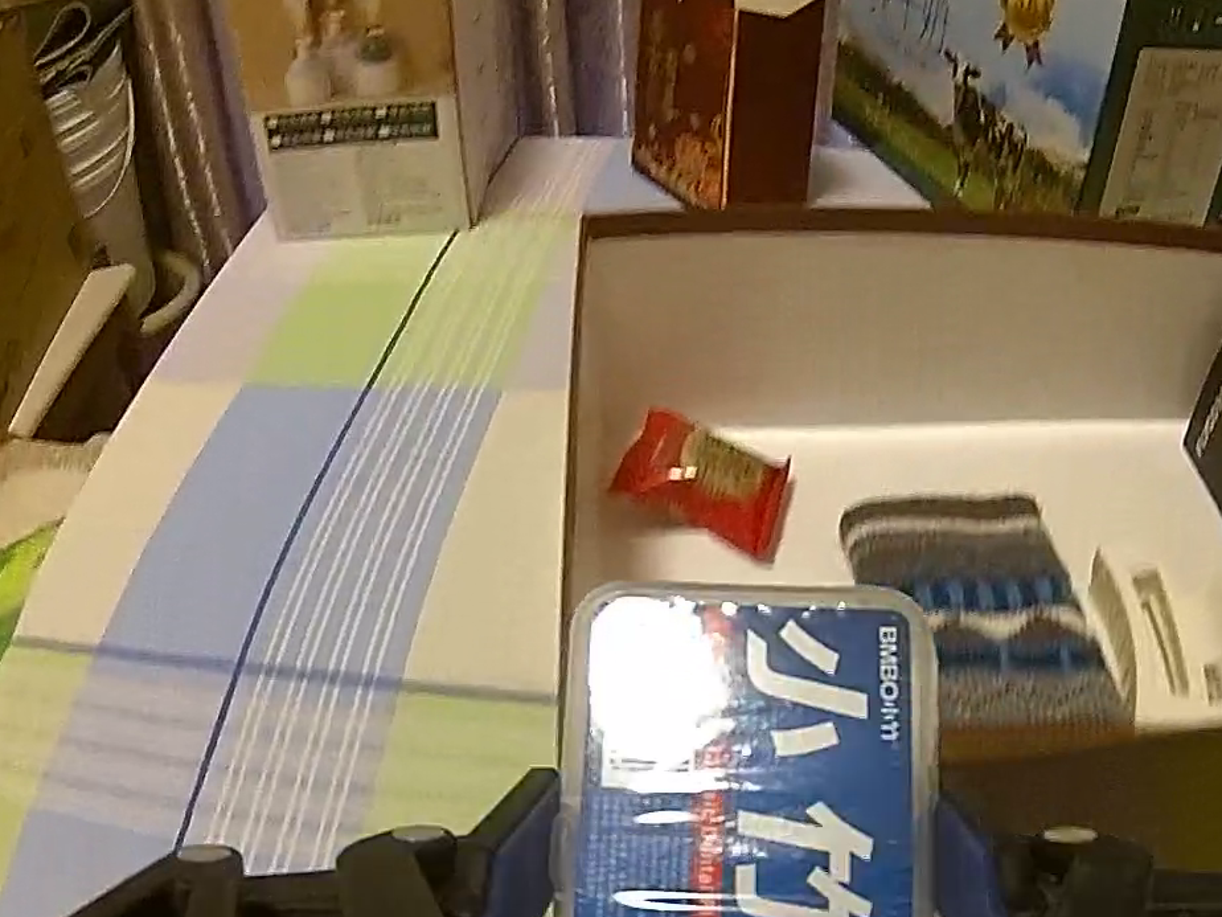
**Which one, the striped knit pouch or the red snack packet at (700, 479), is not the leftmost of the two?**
the striped knit pouch

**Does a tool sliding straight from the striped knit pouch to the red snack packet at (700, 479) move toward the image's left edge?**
yes

